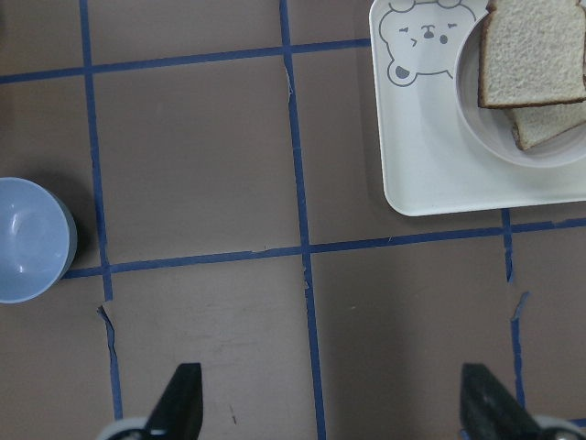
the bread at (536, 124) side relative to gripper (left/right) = right
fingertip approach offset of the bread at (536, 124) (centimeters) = 34.3
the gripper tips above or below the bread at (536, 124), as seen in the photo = below
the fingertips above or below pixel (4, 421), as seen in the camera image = above
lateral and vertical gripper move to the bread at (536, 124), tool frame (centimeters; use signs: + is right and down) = [26.0, -13.1]
